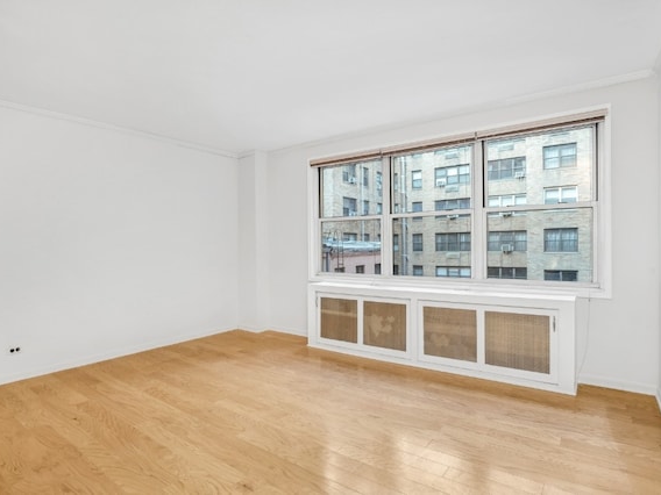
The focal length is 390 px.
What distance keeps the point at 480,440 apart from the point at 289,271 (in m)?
3.46

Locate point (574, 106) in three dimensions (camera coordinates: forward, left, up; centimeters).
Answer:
(342, -214, 124)

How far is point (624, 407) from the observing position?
9.58ft

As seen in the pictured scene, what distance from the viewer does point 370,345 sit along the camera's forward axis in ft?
14.0

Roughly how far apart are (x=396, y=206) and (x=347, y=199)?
747mm

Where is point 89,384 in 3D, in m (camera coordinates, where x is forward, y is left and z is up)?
(3.53, 2.20, -1.24)

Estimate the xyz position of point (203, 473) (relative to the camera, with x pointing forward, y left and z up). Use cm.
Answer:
(214, 70, -125)

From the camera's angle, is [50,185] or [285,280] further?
[285,280]

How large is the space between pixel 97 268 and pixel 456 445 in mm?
3884

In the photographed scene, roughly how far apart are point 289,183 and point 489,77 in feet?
9.79

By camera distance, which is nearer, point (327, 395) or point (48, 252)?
point (327, 395)

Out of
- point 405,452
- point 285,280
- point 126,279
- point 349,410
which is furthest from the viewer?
point 285,280

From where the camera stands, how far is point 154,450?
2.38 meters

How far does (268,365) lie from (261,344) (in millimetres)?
856

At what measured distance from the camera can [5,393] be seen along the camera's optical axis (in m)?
3.31

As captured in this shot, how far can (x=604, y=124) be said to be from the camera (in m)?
3.30

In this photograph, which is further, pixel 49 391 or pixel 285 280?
pixel 285 280

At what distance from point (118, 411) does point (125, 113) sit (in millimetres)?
2826

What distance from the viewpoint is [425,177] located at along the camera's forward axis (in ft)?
14.5

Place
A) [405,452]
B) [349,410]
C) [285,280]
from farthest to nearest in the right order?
1. [285,280]
2. [349,410]
3. [405,452]

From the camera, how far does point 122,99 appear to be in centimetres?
355

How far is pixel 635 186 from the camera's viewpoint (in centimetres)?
317

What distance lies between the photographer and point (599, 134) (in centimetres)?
338
